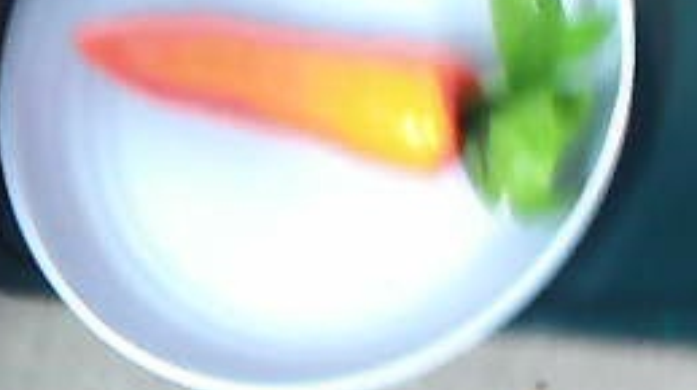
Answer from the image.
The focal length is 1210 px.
the carrot at pixel (388, 100) how wide
Measured across, the carrot at pixel (388, 100) comes to 2.8 cm.
